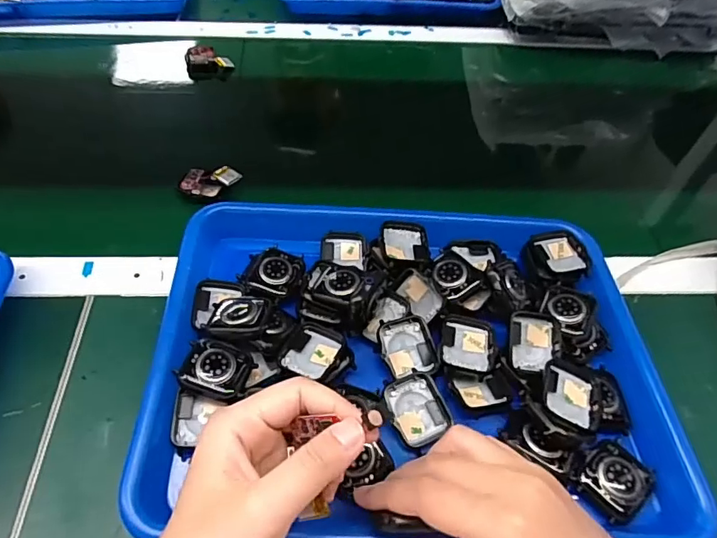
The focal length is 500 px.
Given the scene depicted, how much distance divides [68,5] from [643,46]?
0.799 meters

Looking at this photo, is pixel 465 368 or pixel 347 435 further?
pixel 465 368

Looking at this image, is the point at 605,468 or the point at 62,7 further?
the point at 62,7

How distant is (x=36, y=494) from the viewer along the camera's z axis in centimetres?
28.9

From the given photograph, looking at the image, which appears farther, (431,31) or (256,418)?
(431,31)

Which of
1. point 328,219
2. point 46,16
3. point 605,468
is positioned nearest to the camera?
point 605,468

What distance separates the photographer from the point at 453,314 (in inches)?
14.12

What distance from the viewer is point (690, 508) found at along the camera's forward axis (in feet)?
0.981

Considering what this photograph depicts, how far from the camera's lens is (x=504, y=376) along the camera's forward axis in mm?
345

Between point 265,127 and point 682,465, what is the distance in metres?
0.991

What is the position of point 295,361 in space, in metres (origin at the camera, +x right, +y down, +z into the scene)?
(-0.042, 0.061, 0.329)

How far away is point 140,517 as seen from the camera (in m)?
0.255

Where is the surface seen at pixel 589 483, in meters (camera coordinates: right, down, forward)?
(0.136, 0.127, 0.309)

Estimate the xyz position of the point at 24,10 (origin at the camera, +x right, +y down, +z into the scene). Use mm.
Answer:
(-460, -354, 650)

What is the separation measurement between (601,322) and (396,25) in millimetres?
518

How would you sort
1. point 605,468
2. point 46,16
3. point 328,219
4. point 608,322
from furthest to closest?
1. point 46,16
2. point 328,219
3. point 608,322
4. point 605,468

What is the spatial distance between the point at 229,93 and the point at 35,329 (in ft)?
2.624

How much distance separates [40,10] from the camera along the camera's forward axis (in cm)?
65.9

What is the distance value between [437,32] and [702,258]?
451 mm

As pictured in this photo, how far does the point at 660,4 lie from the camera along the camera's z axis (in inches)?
26.49

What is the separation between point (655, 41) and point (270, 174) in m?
0.757

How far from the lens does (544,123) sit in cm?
80.7

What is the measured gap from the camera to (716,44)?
69.7cm
